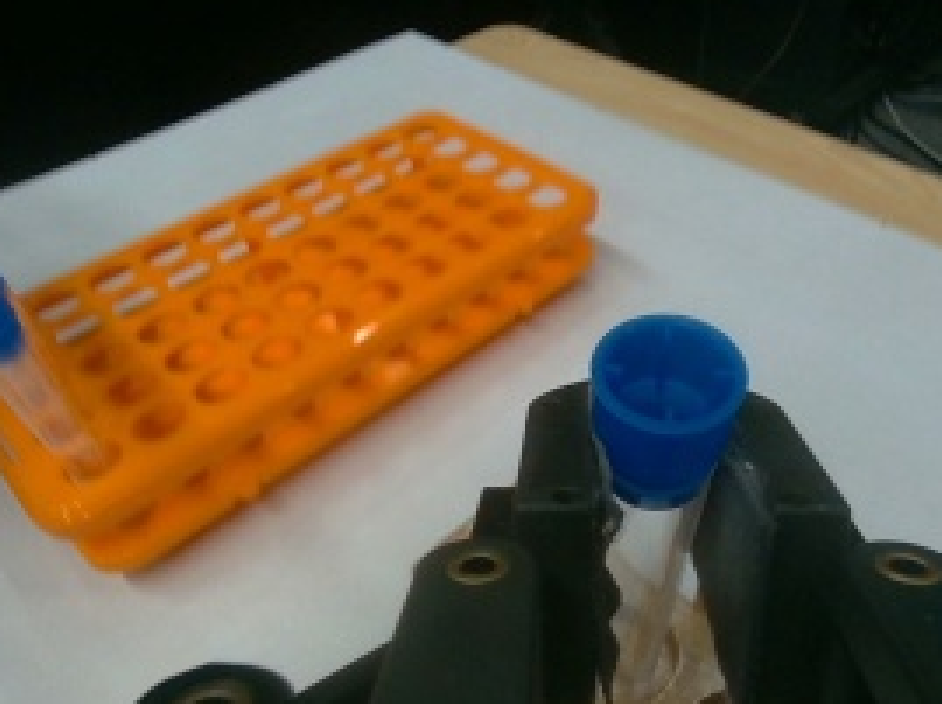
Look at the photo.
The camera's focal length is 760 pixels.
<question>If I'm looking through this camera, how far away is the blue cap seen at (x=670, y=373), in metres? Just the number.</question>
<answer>0.072</answer>
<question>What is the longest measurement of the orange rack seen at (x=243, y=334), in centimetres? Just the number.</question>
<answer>23.9</answer>
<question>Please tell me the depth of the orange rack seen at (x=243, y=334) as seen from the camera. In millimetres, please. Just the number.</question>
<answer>287</answer>
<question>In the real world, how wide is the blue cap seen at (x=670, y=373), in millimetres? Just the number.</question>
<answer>13</answer>
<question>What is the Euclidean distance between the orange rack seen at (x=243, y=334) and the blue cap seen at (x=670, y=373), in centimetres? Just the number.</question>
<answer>25.4</answer>
